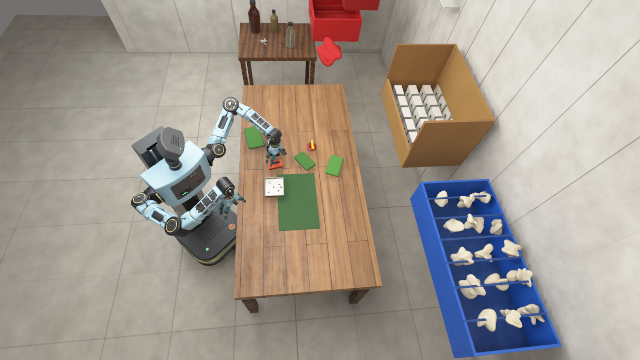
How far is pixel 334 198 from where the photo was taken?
2115mm

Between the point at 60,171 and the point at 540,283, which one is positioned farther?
the point at 60,171

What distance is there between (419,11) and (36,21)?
4.648m

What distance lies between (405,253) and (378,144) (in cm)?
118.5

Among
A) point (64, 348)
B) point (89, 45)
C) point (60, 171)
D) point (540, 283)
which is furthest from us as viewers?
point (89, 45)

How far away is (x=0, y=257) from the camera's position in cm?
244.9

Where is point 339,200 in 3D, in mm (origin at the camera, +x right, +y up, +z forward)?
(131, -138, 2110)

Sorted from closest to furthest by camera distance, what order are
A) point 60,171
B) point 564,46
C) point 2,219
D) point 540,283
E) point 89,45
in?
point 564,46 < point 540,283 < point 2,219 < point 60,171 < point 89,45

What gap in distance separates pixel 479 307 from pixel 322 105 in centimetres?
177.8

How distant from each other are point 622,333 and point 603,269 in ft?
0.825

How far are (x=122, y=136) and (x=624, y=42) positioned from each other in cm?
369.3

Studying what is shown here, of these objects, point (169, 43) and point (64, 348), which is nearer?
point (64, 348)

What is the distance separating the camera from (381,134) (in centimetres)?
339.1

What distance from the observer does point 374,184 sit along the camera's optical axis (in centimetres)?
305.0

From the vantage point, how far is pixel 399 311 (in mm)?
2451

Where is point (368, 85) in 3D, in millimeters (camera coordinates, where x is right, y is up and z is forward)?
(585, 1139, 3784)

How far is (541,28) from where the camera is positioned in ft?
5.267

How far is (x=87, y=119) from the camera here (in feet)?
10.540

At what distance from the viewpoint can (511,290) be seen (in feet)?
5.958

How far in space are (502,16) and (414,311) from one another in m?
2.121

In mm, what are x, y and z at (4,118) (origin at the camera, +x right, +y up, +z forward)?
(-3162, 616, 3145)

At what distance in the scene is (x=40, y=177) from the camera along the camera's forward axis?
9.294 feet

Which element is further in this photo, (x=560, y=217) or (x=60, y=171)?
(x=60, y=171)
